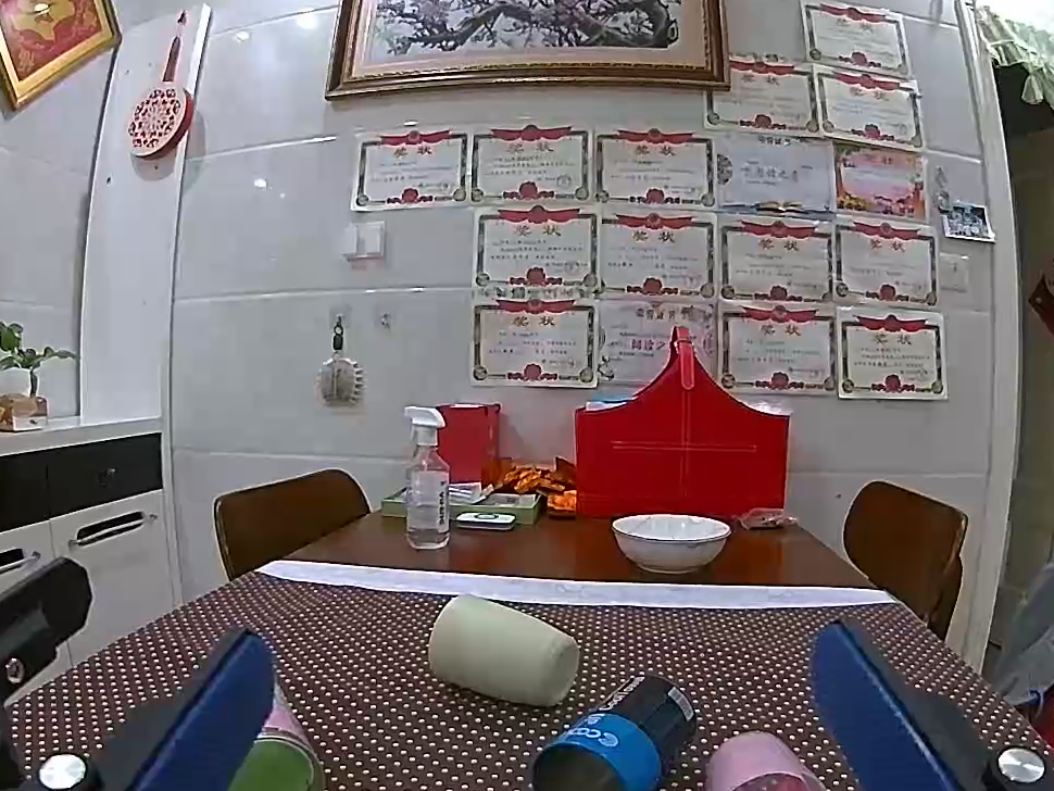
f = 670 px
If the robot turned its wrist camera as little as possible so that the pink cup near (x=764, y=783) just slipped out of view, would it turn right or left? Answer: left
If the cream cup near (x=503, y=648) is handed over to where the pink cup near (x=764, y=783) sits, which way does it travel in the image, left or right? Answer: right
